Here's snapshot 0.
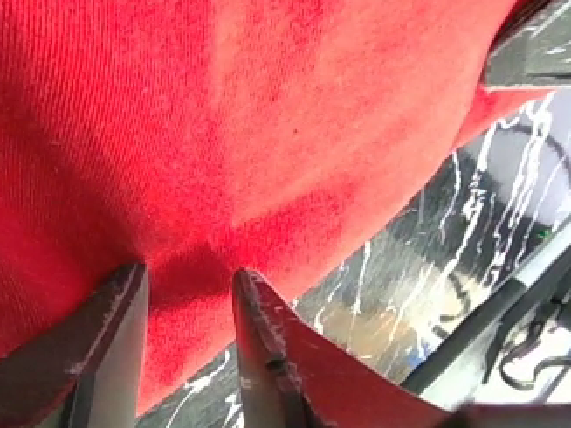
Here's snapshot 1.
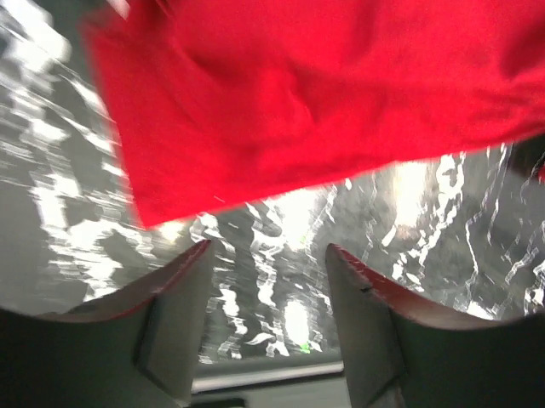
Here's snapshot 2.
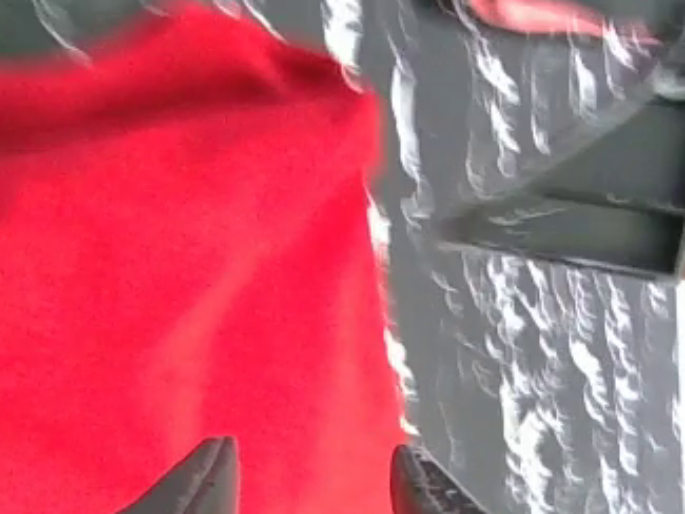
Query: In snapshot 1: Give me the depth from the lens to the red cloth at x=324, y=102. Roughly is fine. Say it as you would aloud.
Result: Two hundred thirty-six millimetres.
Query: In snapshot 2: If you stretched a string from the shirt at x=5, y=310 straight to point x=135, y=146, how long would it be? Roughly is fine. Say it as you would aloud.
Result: Seventy-one millimetres.
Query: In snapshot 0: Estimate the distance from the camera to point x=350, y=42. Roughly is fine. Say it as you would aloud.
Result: One hundred fifty-seven millimetres.
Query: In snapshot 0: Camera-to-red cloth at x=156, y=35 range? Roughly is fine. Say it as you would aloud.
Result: One hundred ten millimetres.
